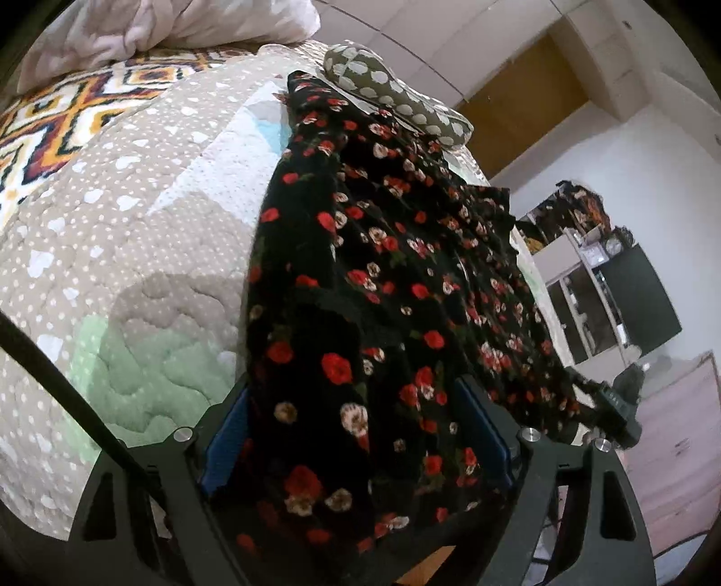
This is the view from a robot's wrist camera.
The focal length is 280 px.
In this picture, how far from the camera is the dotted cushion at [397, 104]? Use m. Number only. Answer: 0.502
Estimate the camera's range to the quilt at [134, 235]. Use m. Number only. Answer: 0.106
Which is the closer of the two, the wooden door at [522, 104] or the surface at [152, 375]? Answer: surface at [152, 375]
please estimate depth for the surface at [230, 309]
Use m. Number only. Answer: 0.123
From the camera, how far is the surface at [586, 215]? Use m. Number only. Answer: 1.569
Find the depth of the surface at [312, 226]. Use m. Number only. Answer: 0.138
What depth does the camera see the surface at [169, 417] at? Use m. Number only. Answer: 0.082
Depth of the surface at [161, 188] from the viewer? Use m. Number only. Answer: 0.128
